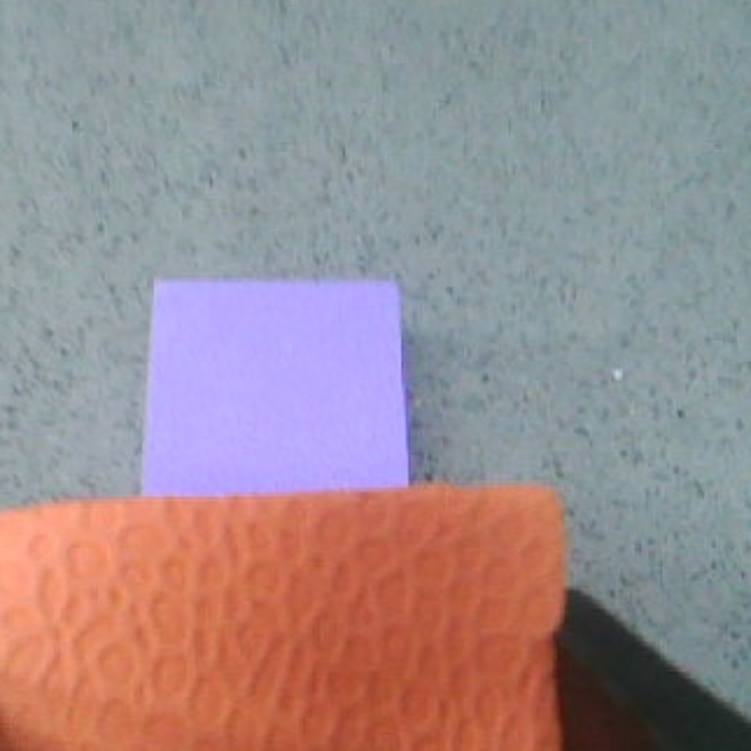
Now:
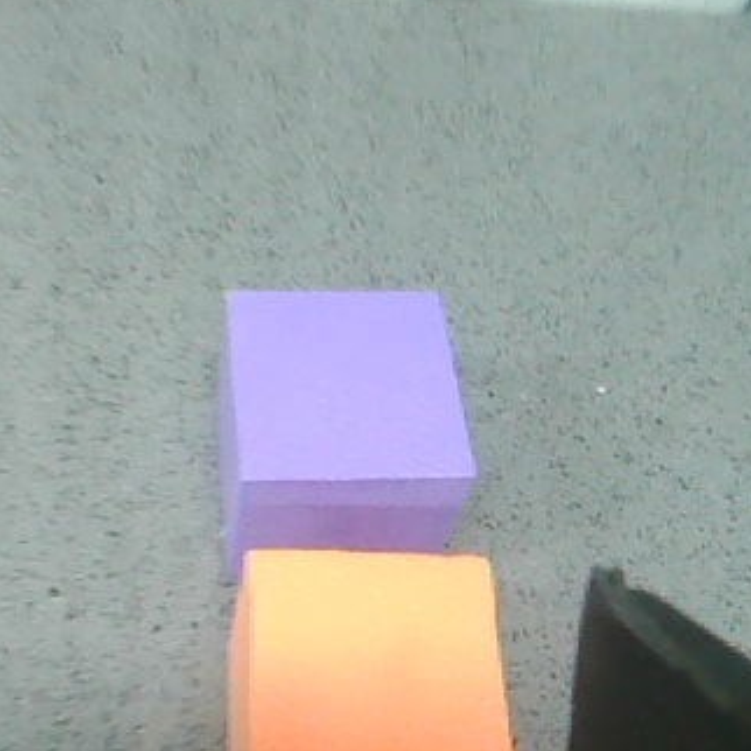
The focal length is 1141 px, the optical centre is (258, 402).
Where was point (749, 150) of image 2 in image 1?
out of view
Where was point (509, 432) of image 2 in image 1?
[500, 424]
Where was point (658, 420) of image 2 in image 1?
[680, 412]
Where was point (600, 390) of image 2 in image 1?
[615, 375]
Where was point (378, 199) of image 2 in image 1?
[383, 146]
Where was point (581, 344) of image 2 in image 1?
[599, 319]
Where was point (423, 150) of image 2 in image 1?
[442, 87]
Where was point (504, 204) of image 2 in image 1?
[530, 150]
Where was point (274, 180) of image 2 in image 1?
[267, 125]
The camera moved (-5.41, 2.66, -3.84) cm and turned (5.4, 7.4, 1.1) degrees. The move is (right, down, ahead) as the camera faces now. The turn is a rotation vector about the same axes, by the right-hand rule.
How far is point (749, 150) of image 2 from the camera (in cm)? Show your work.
Same point in image 1: out of view, so can't triangulate
Depth by eye ~ 45.7 cm
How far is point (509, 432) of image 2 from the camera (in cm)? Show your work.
Same point in image 1: (500, 424)
Lens distortion: small
Corrected for the turn = (500, 424) rotated by (-5.4, -7.4, -1.1) degrees = (352, 528)
Parallax in x = 352 - 509 = -157 px
Pixels from centre = 352 - 258 = 94 px
Depth = (focal length * move right - pixels from centre * move ahead) / parallax = (1141 * (-5.41) - 94 * (-3.84)) / (-157) = (-6172.81 - (-360.96)) / (-157) = -5811.85 / (-157) = 37.0 cm
